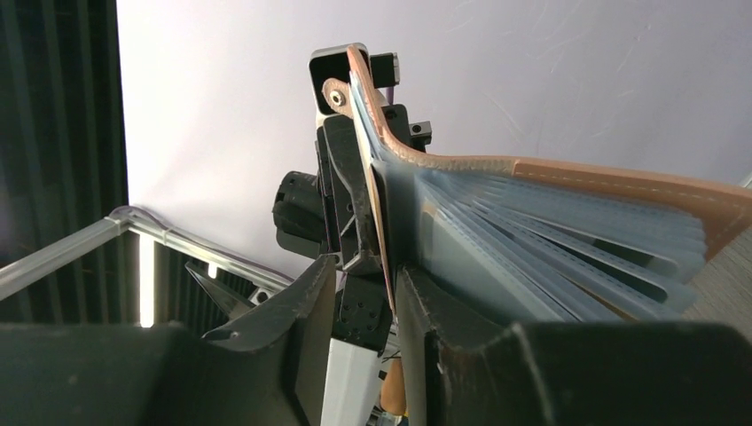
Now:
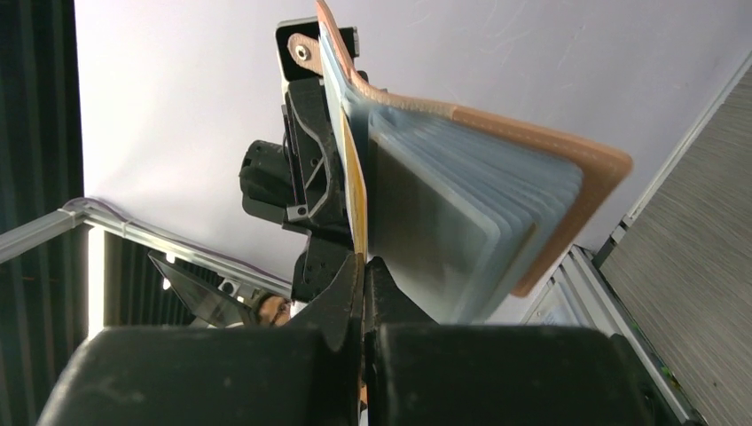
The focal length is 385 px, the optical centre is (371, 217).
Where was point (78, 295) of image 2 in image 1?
[131, 287]
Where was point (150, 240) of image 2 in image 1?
[188, 248]
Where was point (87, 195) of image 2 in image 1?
[131, 204]
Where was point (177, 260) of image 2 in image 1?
[217, 269]
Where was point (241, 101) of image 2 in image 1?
[276, 112]
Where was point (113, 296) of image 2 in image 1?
[163, 289]
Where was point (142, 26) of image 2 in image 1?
[180, 40]
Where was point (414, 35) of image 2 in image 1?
[455, 40]
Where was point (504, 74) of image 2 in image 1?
[554, 81]
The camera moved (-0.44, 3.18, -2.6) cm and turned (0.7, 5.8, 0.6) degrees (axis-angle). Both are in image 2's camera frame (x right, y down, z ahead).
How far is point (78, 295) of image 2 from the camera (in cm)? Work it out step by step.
In image 1: (131, 287)
Lens distortion: small
Corrected for the turn = (131, 287) rotated by (-0.7, -5.8, -0.6) degrees = (73, 300)
Disparity in x = 73 - 78 = -5 px, too small to triangulate
Depth by eye ≈ 263.5 cm
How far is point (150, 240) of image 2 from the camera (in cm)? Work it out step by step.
In image 1: (188, 248)
Lens distortion: small
Corrected for the turn = (188, 248) rotated by (-0.7, -5.8, -0.6) degrees = (138, 257)
Disparity in y = 257 - 240 = 17 px
Pixels from centre = 257 - 217 = 40 px
Depth = (focal length * move down - pixels from centre * move ahead) / disparity = (385 * 3.18 - 40 * (-2.6)) / 17 = (1224.3 - (-104)) / 17 = 1328.3 / 17 = 78.1 cm
